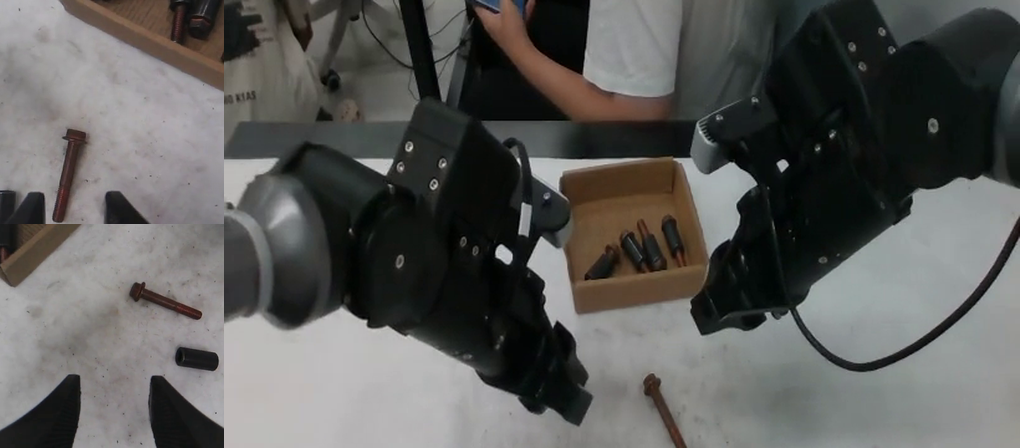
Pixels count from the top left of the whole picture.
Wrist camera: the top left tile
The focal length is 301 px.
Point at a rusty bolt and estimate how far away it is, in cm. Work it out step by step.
Pixel: (69, 173)
Endpoints: (64, 217), (75, 129)
Span in pixels = sqrt((75 - 64)^2 + (217 - 129)^2) = 89 px
Actual span: about 7.1 cm
Distance from the camera = focal length * actual span / span in pixels = 301 * 7.1 / 89 = 24.0 cm
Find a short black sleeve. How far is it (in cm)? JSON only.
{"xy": [2, 211], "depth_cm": 23.6}
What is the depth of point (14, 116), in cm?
26.0
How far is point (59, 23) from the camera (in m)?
0.262
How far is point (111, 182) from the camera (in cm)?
23.7
